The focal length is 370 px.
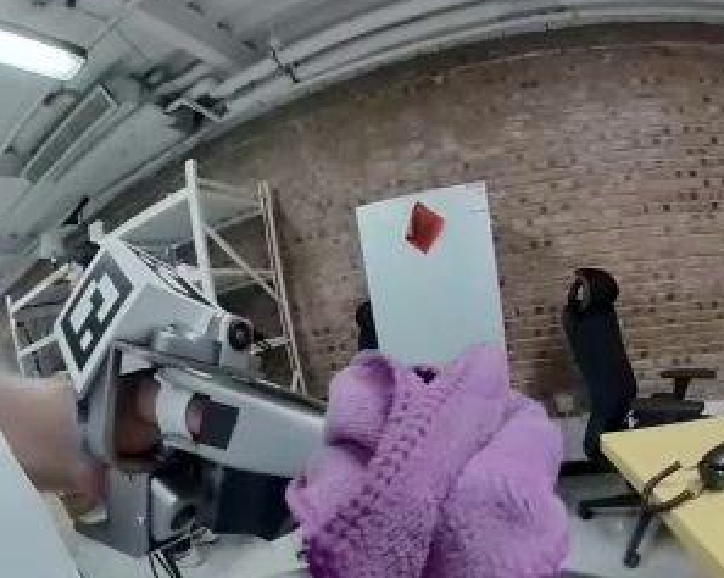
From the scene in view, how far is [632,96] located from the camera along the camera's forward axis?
1.586 meters

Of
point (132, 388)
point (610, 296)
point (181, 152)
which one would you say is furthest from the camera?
point (181, 152)

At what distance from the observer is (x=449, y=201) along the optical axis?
1.385 m

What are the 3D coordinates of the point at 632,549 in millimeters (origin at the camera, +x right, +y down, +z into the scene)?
(994, 933, 892)

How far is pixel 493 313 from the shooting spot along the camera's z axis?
1328 mm

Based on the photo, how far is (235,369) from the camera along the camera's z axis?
7.20 inches

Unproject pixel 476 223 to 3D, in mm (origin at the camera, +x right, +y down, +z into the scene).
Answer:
(416, -256, 1350)

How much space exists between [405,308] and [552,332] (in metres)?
0.891

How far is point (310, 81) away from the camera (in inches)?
83.21

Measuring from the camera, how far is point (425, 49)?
204.2 centimetres

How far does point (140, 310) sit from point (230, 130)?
2.767 meters

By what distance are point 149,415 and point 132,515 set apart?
0.054m

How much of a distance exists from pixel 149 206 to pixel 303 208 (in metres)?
1.449

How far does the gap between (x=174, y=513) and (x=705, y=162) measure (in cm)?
236.3

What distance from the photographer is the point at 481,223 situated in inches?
52.94

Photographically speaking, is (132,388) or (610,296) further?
(610,296)

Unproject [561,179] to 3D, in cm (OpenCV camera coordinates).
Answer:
(99.3, -61.1, 175.0)

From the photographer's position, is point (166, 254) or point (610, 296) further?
point (166, 254)

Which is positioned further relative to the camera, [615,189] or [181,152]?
[181,152]

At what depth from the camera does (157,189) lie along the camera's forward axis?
2.869m

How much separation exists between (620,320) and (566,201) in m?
0.684

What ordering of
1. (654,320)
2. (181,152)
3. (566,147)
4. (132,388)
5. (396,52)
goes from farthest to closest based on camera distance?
(181,152) > (396,52) > (566,147) > (654,320) > (132,388)

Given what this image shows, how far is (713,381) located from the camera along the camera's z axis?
4.517 ft
